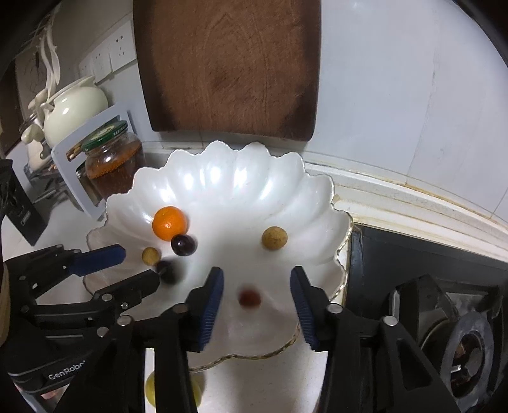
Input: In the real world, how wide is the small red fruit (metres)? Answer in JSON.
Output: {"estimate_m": 0.023}
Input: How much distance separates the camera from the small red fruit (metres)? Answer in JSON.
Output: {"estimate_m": 0.181}
